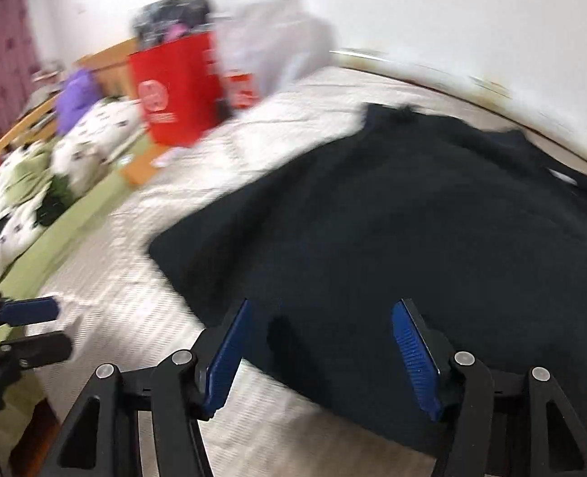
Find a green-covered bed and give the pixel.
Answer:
(59, 231)

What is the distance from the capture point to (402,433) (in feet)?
0.37

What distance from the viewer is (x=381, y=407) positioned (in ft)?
0.41

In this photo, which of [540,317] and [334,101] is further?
[334,101]

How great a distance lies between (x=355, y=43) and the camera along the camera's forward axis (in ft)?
1.54

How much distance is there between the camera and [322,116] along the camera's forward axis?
34.8 centimetres

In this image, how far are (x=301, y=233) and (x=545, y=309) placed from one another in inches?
7.29

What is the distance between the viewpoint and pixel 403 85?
433 millimetres

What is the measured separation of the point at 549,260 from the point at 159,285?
305 mm

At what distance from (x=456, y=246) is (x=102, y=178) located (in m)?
0.85

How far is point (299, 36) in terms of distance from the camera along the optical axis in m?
0.48

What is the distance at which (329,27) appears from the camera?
0.47 metres

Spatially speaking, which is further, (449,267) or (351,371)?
(449,267)

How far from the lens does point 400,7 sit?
35.3 centimetres

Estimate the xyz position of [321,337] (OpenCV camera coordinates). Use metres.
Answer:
(0.015, 0.056, 0.149)

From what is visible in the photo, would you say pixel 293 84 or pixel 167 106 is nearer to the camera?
pixel 293 84

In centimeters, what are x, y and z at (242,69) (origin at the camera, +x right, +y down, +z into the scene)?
(-11.7, -35.9, 51.1)
